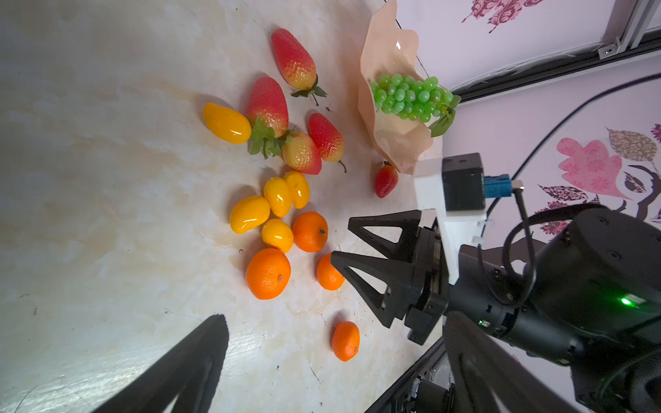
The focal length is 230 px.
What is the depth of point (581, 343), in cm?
16.7
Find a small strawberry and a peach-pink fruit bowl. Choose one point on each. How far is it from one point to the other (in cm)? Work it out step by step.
Small strawberry: at (386, 180), depth ≈ 39.2 cm
Peach-pink fruit bowl: at (388, 54), depth ≈ 41.0 cm
Difference in the image plane ≈ 21.2 cm
Depth difference = 41.0 − 39.2 = 1.8 cm
Total distance = √(difference in the image plane² + depth difference²) = √(21.2² + 1.8²) = 21.3 cm
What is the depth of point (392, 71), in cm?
43.1
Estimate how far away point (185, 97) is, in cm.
18.0
